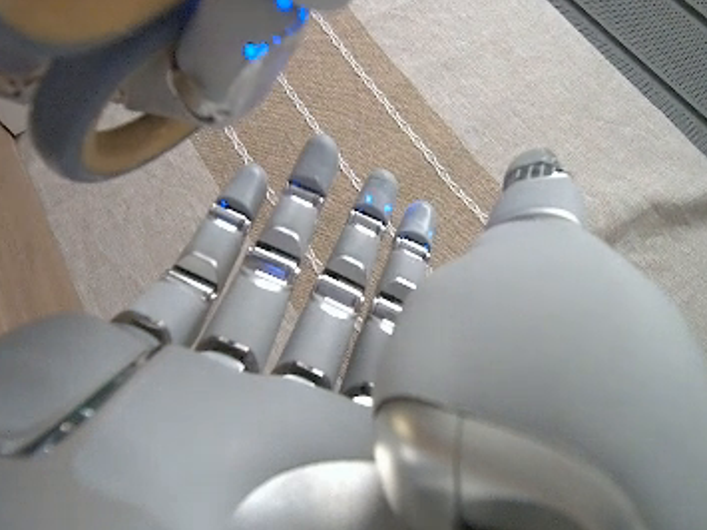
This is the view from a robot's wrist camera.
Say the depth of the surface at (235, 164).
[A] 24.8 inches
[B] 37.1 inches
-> A
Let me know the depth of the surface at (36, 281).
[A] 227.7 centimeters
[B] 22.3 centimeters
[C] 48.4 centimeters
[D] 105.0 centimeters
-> C
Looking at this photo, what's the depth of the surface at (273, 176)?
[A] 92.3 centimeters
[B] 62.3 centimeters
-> B
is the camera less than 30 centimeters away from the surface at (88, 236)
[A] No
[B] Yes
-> A
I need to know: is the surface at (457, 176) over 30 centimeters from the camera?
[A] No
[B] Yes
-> B
